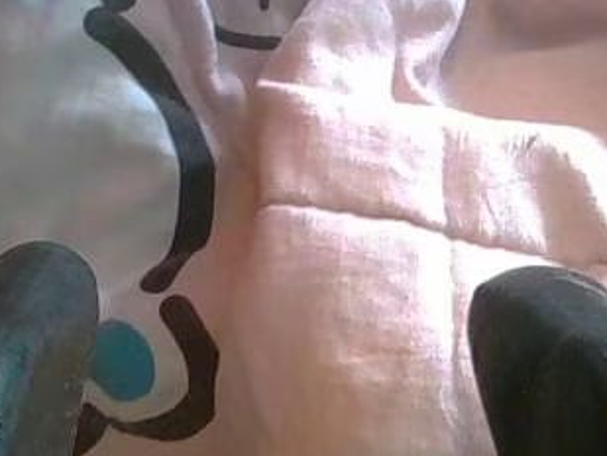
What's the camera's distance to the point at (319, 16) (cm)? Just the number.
21
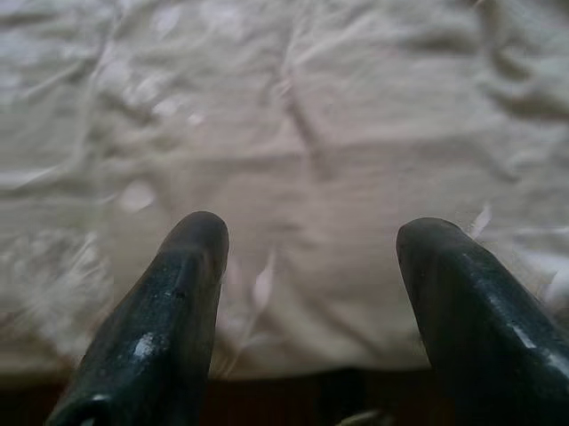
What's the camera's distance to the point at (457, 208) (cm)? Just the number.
23
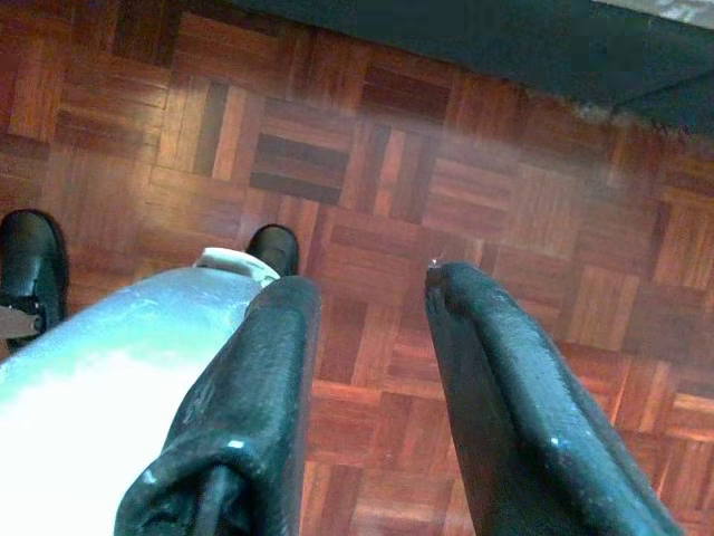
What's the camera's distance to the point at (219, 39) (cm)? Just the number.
60
